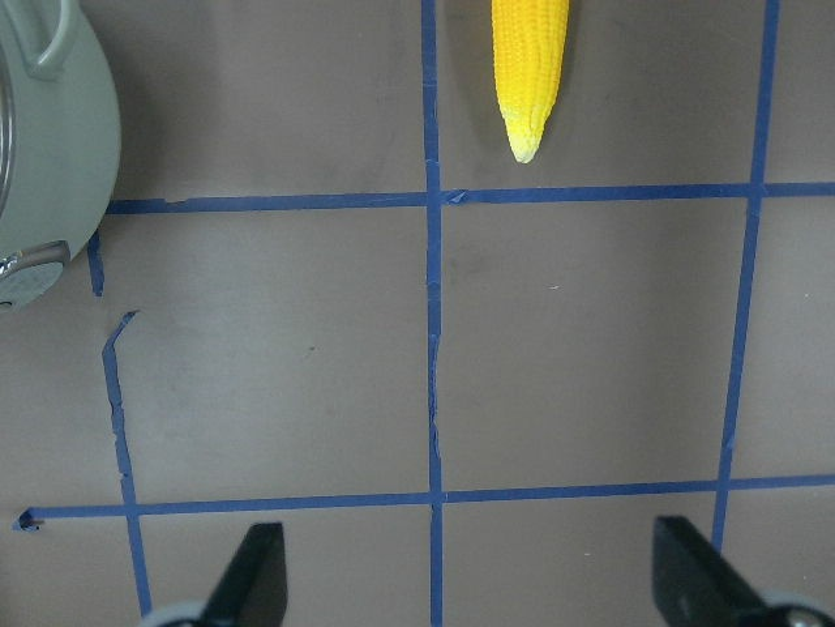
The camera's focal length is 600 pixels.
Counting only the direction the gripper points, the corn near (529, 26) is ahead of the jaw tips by 0.227 m.
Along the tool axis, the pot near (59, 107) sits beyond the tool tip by 0.173 m.
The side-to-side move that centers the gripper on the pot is 0.204 m left.
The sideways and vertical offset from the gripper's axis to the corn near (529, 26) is 0.053 m right and 0.213 m up.
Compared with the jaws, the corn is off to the right.
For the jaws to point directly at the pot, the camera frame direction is up.
